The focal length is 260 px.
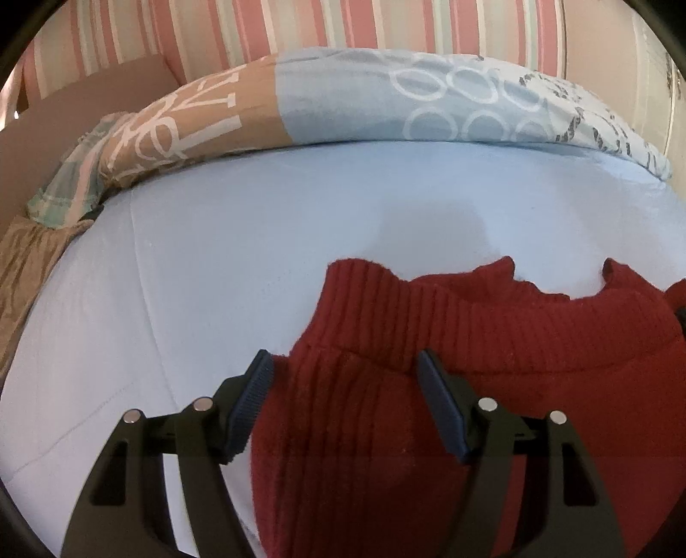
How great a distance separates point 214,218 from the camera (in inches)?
11.41

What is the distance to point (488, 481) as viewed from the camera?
42 mm

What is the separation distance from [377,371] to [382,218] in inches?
6.63

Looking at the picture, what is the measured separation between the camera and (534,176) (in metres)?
0.281

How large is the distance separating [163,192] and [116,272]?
0.715ft

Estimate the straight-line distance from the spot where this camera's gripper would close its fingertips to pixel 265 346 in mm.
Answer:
63

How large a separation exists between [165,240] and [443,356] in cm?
33.1

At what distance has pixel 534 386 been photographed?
0.095 metres

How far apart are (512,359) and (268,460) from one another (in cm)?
12.0

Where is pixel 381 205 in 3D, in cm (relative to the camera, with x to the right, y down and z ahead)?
(3.8, -7.8, 25.8)

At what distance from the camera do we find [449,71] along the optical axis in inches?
12.53

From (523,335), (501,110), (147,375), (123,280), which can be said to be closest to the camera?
(523,335)

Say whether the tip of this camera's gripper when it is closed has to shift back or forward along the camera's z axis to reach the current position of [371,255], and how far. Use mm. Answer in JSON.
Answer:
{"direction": "forward", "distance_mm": 81}

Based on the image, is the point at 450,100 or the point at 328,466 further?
the point at 450,100

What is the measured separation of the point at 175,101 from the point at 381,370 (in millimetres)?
630

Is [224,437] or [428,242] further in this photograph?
[428,242]

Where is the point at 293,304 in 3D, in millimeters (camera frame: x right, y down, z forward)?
(-36, 16, 187)

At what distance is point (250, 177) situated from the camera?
13.94 inches

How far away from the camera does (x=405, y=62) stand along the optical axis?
32.9 cm

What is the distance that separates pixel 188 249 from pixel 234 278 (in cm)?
9.4

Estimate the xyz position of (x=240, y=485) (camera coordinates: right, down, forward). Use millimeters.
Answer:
(-57, 112, 105)

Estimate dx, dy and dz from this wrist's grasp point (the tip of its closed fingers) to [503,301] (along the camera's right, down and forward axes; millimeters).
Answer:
(100, -23, 13)

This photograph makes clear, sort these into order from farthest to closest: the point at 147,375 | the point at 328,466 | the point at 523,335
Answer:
the point at 147,375
the point at 523,335
the point at 328,466

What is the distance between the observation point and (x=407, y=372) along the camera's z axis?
0.111 m

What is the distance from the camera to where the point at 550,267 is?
0.576 feet

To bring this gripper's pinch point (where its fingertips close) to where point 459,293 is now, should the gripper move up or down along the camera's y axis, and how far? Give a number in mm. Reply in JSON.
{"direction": "up", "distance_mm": 28}

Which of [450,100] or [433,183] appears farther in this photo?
[450,100]
